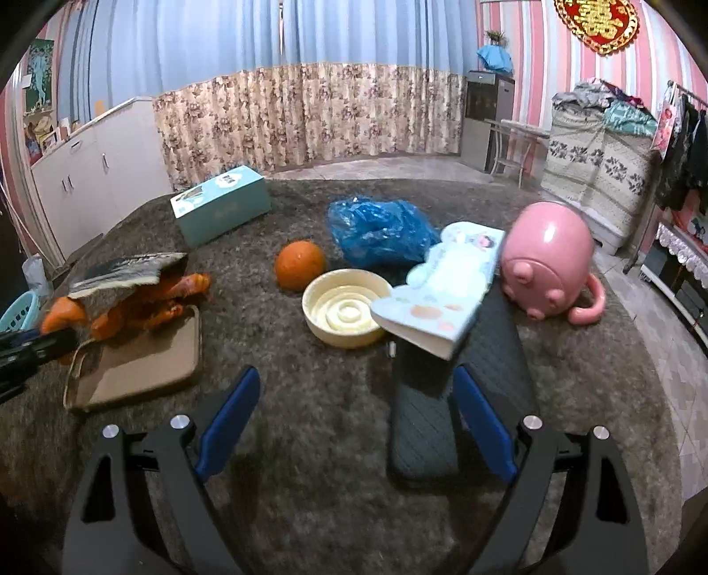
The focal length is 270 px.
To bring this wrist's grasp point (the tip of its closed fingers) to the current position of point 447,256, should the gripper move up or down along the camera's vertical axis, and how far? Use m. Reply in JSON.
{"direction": "up", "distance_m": 0.062}

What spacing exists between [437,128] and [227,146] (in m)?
1.961

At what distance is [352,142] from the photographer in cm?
220.4

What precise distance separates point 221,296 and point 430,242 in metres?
0.172

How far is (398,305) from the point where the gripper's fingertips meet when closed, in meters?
0.037

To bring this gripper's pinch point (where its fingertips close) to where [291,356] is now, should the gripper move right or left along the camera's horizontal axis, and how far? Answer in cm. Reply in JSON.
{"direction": "left", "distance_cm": 4.0}

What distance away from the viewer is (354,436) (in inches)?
4.84

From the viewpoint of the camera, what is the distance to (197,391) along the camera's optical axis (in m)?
0.140

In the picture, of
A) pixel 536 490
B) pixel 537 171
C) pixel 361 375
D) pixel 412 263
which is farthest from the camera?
pixel 537 171

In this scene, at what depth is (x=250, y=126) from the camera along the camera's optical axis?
5.831 ft

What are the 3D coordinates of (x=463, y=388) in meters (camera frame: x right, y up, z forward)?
(0.043, -0.039, 0.098)

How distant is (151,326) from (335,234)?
0.159 metres

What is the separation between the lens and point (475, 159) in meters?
2.247

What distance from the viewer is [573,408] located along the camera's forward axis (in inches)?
4.50

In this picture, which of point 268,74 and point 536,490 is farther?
point 268,74

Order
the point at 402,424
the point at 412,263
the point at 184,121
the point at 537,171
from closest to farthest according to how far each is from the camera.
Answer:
the point at 402,424
the point at 412,263
the point at 184,121
the point at 537,171

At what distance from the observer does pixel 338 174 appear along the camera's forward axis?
2.023 meters

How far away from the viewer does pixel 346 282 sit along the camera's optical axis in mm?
192

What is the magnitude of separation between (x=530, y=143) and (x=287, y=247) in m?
2.551

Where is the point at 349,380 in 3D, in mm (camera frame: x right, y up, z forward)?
(-3, -50, 149)

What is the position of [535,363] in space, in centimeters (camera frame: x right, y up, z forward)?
(11.4, -4.6, 14.1)

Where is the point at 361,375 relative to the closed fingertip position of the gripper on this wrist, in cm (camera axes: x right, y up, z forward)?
(0.3, -1.2, 2.2)

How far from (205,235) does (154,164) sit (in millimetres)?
1621

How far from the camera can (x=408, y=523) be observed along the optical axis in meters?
0.086

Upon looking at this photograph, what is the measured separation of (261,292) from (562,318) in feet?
0.783

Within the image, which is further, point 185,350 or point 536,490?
point 185,350

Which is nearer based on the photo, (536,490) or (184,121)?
(536,490)
